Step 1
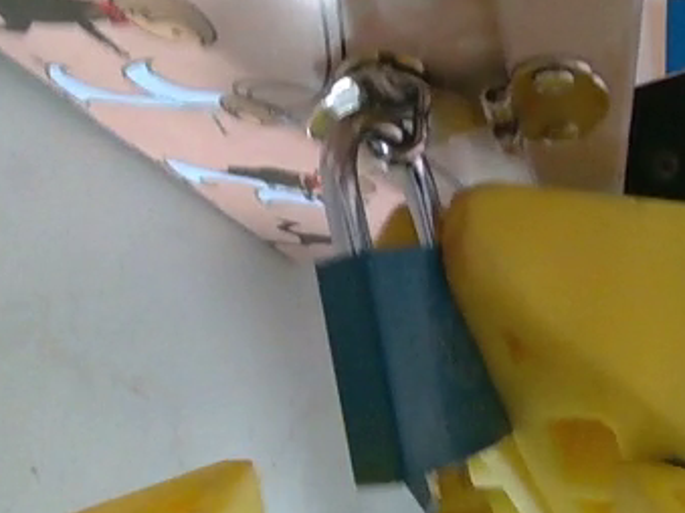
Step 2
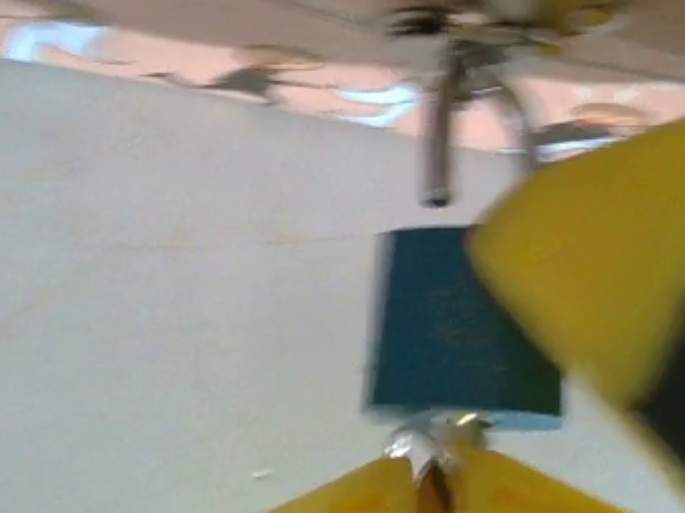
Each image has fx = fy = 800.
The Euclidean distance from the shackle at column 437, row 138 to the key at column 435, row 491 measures 4.4 cm.
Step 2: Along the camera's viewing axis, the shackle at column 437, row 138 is 10.1 cm out.
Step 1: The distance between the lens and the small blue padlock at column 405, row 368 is 8.6 cm.
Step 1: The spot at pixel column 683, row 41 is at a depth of 66.8 cm.
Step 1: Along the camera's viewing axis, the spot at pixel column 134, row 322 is 15.1 cm out.
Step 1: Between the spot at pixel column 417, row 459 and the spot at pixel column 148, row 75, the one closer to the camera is the spot at pixel column 417, row 459.
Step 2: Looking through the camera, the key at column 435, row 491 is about 8.3 cm away.
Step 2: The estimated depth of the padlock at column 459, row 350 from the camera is 9.1 cm.
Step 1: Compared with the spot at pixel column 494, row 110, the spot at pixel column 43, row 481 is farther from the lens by 3.7 cm.
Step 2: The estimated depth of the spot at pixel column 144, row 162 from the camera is 15.0 cm.
